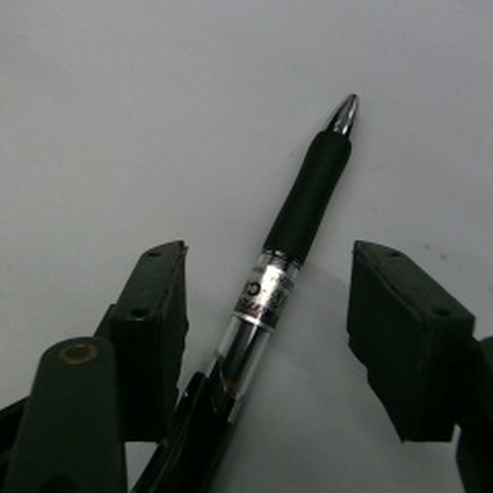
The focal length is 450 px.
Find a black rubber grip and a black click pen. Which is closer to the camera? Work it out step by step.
Black rubber grip: pixel (294, 229), depth ≈ 12.0 cm
Black click pen: pixel (183, 465), depth ≈ 9.0 cm
Depths: 9.0 < 12.0
Closer to the camera: black click pen
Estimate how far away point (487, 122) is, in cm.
13.4
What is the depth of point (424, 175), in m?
0.131
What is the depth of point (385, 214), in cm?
12.8
